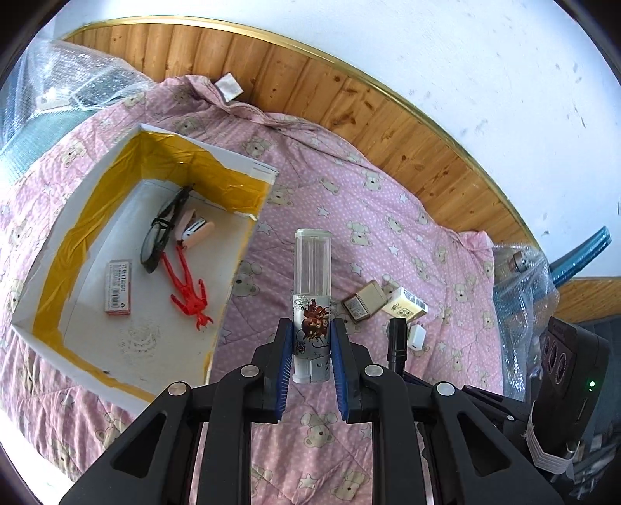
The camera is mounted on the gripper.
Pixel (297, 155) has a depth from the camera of 48.5 cm.
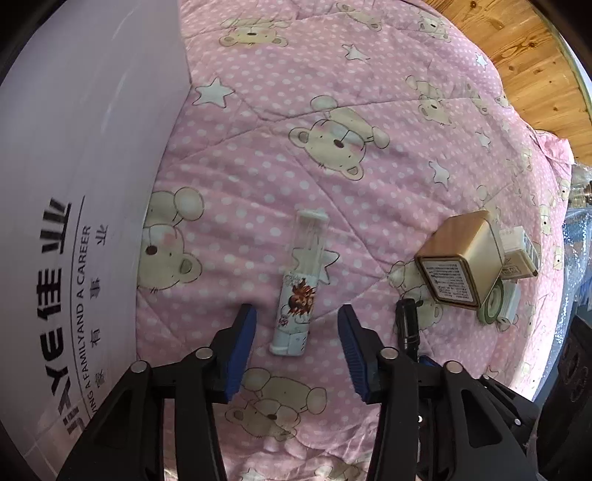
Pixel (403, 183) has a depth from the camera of 14.1 cm.
